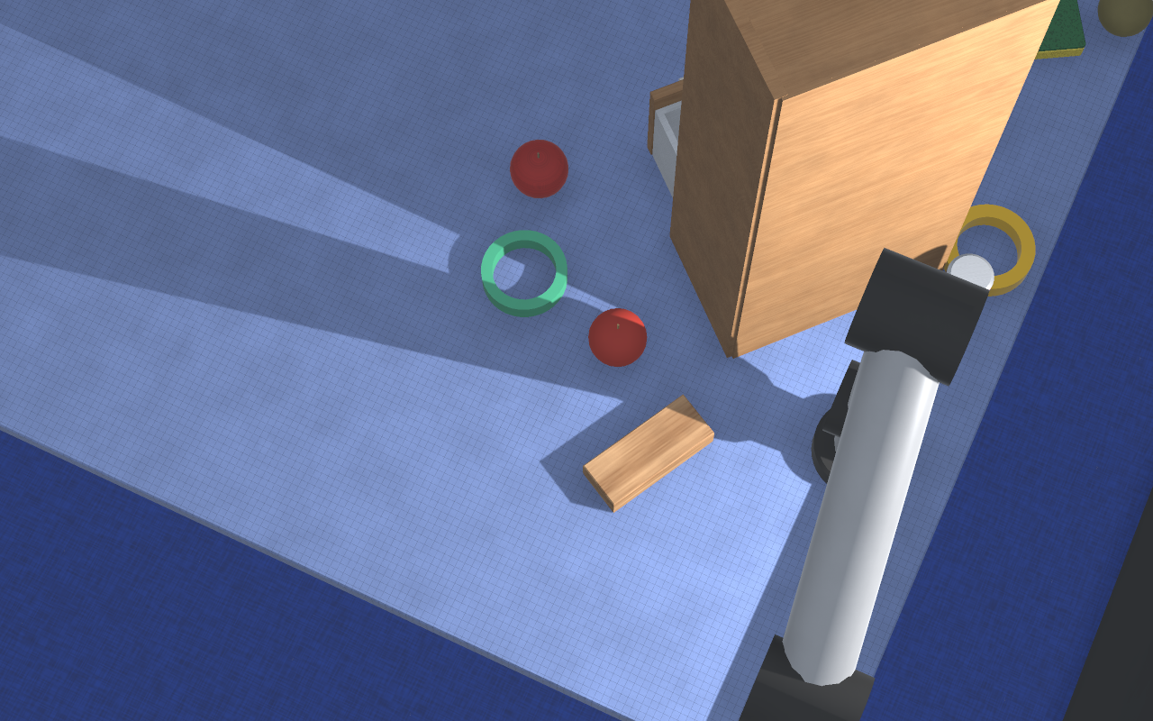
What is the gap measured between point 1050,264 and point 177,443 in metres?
1.630

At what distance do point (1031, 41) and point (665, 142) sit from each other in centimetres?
58.4

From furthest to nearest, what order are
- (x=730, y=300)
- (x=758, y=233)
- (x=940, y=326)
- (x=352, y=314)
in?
(x=352, y=314) > (x=730, y=300) > (x=758, y=233) > (x=940, y=326)

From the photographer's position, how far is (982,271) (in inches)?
86.53

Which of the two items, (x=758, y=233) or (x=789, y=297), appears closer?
(x=758, y=233)

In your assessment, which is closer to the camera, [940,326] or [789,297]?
[940,326]

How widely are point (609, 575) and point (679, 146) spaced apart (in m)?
0.489

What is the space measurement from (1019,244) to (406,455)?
766 millimetres

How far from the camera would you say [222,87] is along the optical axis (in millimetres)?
2435

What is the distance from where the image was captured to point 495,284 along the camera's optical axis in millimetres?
2317

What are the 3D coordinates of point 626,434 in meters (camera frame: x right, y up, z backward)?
(0.057, -0.085, -2.243)

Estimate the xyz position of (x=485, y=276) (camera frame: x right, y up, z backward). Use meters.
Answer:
(-0.107, 0.099, -2.320)

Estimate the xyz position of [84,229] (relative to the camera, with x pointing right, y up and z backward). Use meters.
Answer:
(-0.594, 0.158, -2.372)

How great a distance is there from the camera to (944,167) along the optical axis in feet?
6.582

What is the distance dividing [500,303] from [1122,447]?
4.333 ft

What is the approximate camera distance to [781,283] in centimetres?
213.1

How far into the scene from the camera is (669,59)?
2.443 metres

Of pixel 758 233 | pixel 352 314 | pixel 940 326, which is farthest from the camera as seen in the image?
pixel 352 314

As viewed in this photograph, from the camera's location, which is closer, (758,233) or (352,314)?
(758,233)

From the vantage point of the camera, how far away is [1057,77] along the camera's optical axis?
7.971 ft

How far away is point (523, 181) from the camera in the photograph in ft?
7.655

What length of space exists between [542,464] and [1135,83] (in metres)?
1.630

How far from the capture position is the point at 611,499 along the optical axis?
2216 mm
